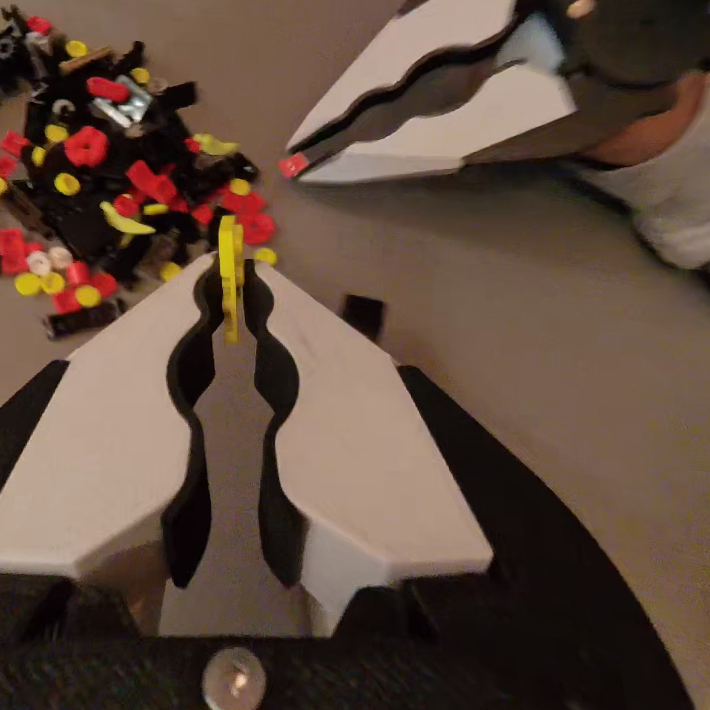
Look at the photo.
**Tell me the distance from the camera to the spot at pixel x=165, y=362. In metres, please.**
0.091 meters.

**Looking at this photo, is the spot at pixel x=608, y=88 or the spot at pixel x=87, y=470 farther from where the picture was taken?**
The spot at pixel x=608, y=88.

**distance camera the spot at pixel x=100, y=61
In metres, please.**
0.198 meters.

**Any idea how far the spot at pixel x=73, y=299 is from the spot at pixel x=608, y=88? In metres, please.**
0.205 meters.

